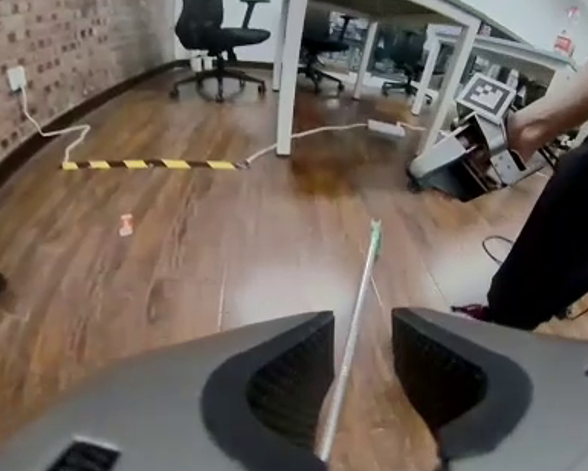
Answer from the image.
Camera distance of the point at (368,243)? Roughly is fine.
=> 24 inches.
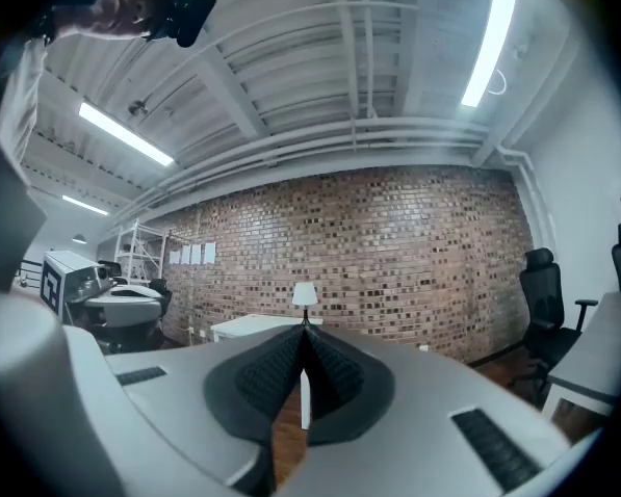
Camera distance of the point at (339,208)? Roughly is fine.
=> 64 inches.
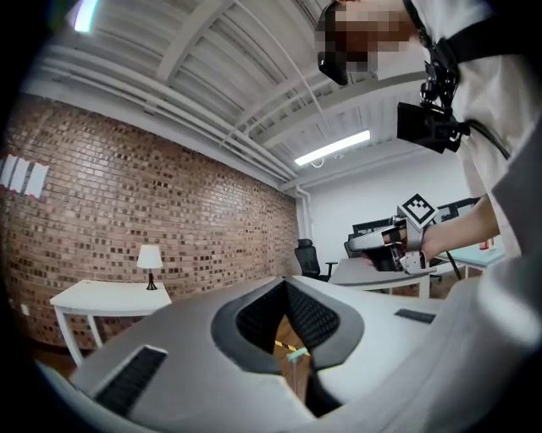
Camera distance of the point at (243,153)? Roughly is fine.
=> 78 inches.
